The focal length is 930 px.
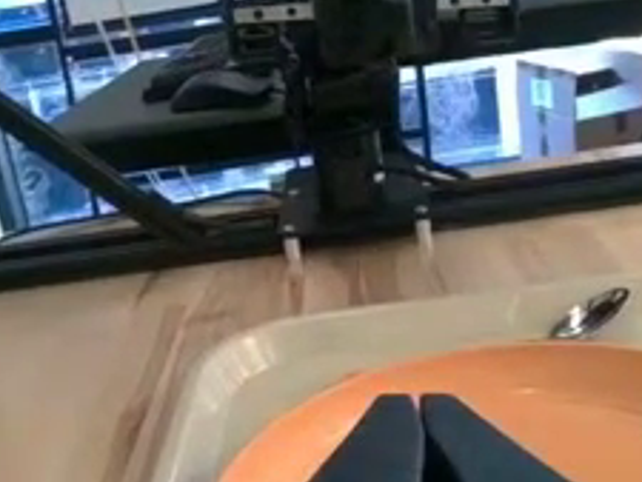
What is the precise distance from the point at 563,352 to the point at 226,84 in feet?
2.292

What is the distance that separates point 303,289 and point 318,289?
1.1 centimetres

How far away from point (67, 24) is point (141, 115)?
2.483 metres

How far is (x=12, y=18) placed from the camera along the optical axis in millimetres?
3528

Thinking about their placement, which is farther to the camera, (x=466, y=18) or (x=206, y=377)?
(x=466, y=18)

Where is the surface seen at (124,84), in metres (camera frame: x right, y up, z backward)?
(-0.285, 0.226, -1.356)

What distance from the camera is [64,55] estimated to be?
3.442m

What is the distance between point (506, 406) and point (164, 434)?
18.8 cm

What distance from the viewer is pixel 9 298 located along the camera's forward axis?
2.501 feet

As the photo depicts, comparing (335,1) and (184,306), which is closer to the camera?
(335,1)

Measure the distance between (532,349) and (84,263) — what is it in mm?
444

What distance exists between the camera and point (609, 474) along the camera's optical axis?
1.299 feet

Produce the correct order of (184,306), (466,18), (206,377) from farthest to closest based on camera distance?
1. (184,306)
2. (466,18)
3. (206,377)

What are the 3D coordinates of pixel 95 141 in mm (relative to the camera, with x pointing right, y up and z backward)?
(-261, 115, -1085)

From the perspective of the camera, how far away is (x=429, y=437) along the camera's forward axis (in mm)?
91

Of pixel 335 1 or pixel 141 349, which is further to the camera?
pixel 141 349

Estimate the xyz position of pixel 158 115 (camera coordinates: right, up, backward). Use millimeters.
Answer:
(-194, 150, -1120)

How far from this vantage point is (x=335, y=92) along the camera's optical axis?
71.6 cm

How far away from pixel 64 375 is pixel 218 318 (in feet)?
0.371

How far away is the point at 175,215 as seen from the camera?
2.549ft

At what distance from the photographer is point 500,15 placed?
0.589m

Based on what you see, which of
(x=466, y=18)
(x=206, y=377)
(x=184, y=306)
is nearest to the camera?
(x=206, y=377)

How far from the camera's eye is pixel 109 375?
591 millimetres
